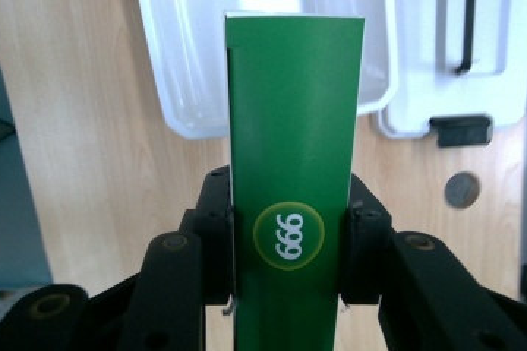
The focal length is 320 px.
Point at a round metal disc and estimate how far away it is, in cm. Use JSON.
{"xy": [463, 192], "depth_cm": 40.2}
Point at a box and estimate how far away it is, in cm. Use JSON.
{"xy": [292, 146], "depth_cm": 7.5}
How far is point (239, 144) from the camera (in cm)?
7.6
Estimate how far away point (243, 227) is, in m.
0.082
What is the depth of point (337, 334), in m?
0.422
